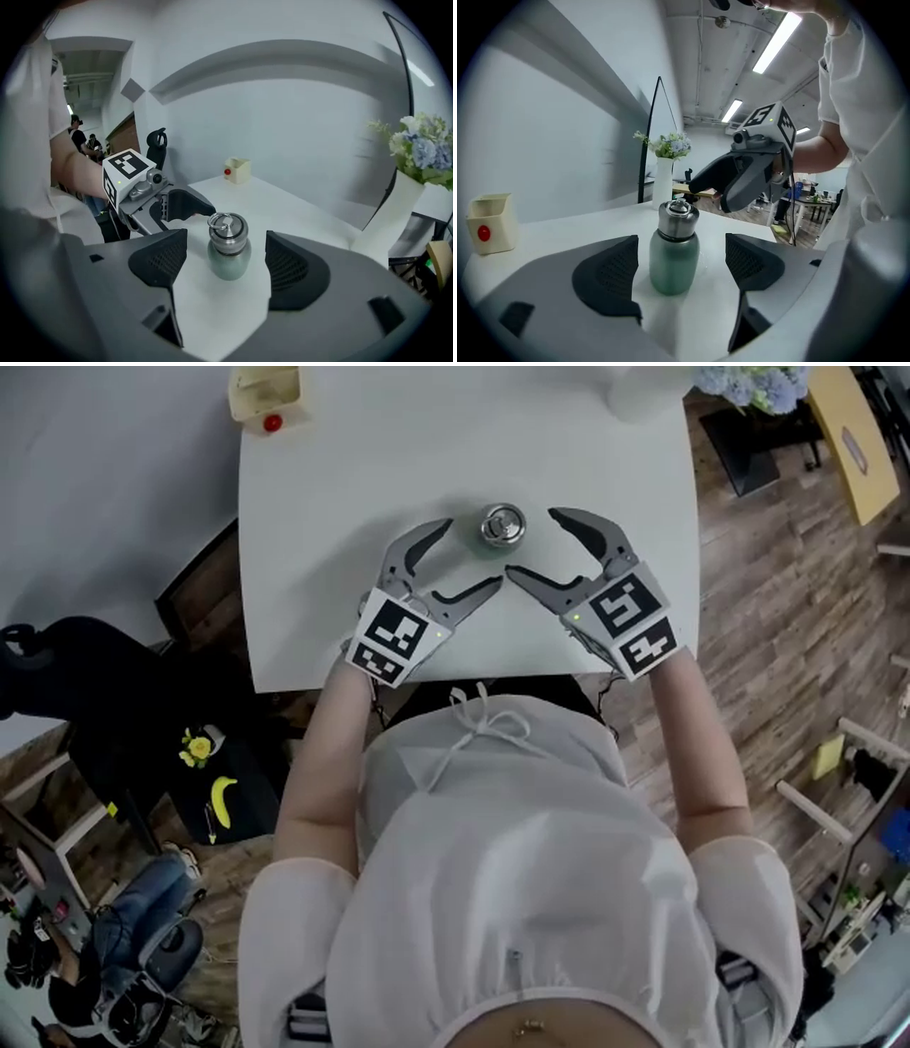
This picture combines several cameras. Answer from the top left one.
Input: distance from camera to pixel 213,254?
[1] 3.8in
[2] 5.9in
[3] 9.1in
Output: [2] 5.9in
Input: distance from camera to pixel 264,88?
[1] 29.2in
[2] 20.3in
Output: [2] 20.3in
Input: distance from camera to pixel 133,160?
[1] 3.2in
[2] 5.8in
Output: [2] 5.8in
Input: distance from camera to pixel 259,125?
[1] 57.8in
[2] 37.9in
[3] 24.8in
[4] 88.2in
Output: [3] 24.8in
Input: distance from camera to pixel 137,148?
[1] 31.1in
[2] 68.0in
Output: [2] 68.0in
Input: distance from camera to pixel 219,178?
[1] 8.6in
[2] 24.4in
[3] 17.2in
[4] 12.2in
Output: [2] 24.4in
